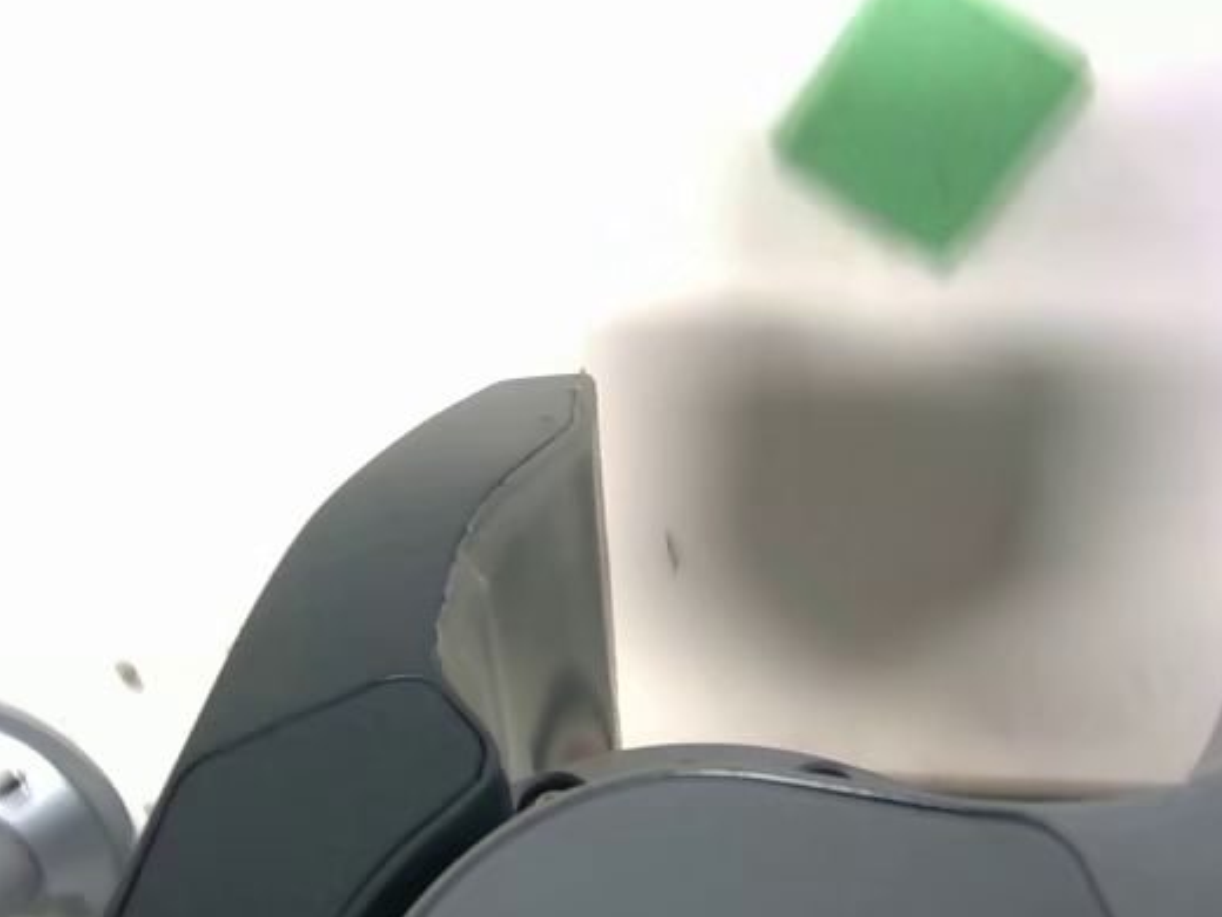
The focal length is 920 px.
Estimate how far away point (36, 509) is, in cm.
28.3
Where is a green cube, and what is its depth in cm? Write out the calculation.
Pixel: (938, 92)
Endpoints: (838, 43), (1018, 168)
Apparent span = √((1018 - 838)² + (168 - 43)²) = 219 px
Actual span ≈ 3.9 cm
Distance from the camera = focal length × actual span / apparent span = 920 × 3.9 / 219 = 16.4 cm
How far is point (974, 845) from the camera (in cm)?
5.5
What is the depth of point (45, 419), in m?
0.27
